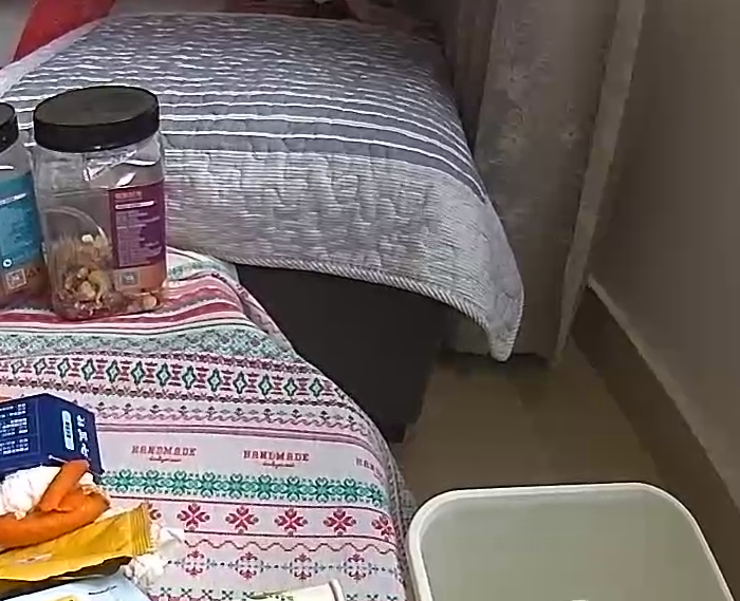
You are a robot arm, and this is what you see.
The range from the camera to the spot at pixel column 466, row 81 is 77.0 cm.
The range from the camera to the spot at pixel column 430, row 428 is 80.4 cm.
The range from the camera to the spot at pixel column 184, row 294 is 51.3 cm.
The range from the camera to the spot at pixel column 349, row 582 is 32.8 cm.
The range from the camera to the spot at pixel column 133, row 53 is 67.7 cm.
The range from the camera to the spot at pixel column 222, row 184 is 53.7 cm.
